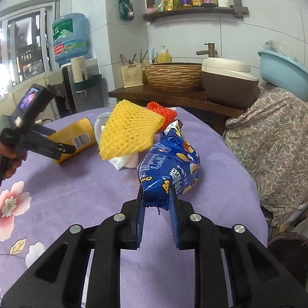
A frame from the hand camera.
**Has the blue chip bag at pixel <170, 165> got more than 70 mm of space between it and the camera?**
yep

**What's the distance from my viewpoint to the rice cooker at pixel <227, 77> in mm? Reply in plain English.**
It's about 412 mm away.

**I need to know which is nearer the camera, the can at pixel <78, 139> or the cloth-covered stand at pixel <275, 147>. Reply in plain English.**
The can is in front.

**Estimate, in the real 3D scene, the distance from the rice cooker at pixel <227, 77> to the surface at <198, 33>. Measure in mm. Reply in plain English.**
622 mm

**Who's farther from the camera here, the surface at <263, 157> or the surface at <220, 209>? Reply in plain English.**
The surface at <263, 157> is more distant.

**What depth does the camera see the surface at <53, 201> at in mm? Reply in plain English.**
It's 201 mm away.

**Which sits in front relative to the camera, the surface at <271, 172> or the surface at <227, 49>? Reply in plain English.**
Pretty sure it's the surface at <271, 172>.

